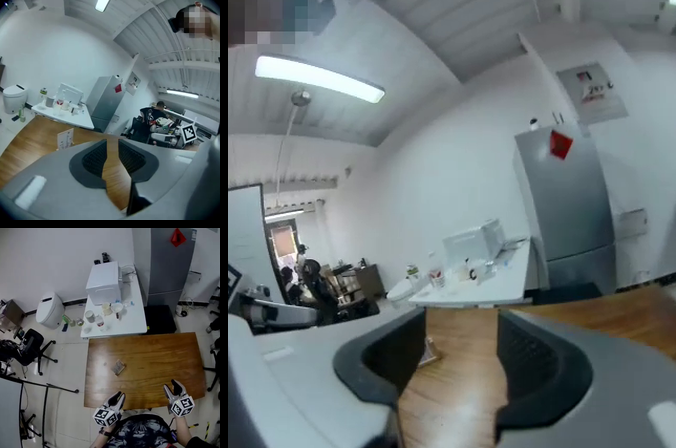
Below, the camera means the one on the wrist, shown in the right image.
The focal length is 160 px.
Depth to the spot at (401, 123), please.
The spot at (401, 123) appears at a camera distance of 7.3 feet.
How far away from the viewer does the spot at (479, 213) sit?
The depth of the spot at (479, 213) is 5.8 feet.
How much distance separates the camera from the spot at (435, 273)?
From the look of it, the spot at (435, 273) is 2.4 feet from the camera.
